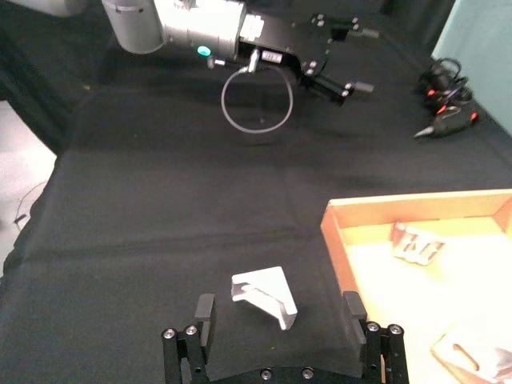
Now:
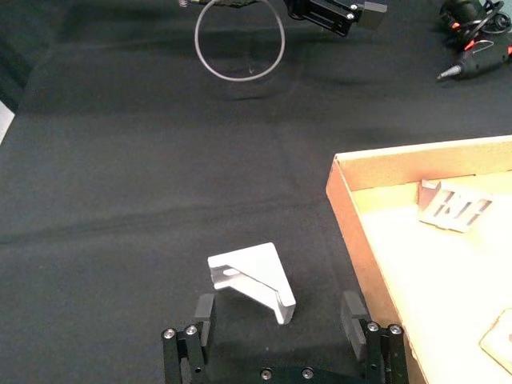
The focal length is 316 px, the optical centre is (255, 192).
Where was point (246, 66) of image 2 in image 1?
[258, 115]
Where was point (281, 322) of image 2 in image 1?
[283, 328]
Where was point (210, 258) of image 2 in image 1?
[233, 276]
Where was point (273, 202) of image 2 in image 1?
[278, 233]
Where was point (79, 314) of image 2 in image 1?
[128, 315]
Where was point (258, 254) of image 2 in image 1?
[269, 273]
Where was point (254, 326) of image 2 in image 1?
[263, 331]
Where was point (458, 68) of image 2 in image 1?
[431, 129]
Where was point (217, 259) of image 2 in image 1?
[238, 277]
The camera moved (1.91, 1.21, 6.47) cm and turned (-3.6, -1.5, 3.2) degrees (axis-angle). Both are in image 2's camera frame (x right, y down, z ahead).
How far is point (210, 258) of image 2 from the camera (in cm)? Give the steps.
In image 1: (233, 276)
Lens distortion: small
Corrected for the turn = (233, 276) rotated by (3.6, 1.5, -3.2) degrees = (246, 256)
Parallax in x = 246 - 210 = 36 px
Pixels from centre = 246 - 255 = -9 px
Depth = (focal length * move right - pixels from centre * move ahead) / parallax = (316 * 1.91 - (-9) * 6.47) / 36 = (603.56 - (-58.23)) / 36 = 661.79 / 36 = 18.4 cm
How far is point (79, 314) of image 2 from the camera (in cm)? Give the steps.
In image 1: (128, 315)
Lens distortion: small
Corrected for the turn = (128, 315) rotated by (3.6, 1.5, -3.2) degrees = (146, 298)
Parallax in x = 146 - 79 = 67 px
Pixels from centre = 146 - 255 = -109 px
Depth = (focal length * move right - pixels from centre * move ahead) / parallax = (316 * 1.91 - (-109) * 6.47) / 67 = (603.56 - (-705.23)) / 67 = 1308.79 / 67 = 19.5 cm
